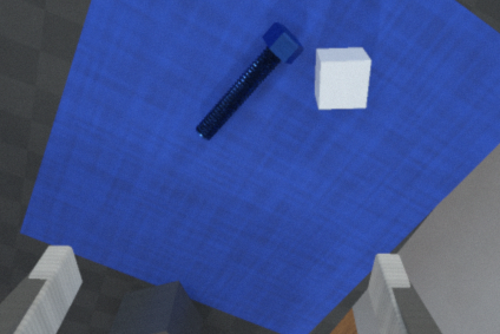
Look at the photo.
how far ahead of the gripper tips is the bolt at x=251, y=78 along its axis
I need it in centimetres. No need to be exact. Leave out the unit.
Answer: 14
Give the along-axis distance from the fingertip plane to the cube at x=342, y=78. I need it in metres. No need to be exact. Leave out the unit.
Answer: 0.12
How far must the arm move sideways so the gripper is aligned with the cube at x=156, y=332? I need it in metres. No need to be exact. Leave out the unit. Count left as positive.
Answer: 0.07
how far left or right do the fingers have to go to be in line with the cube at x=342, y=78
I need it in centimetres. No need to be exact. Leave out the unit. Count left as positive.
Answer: -5
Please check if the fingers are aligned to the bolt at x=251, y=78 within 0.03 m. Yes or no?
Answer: Yes
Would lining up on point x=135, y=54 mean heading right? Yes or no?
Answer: No
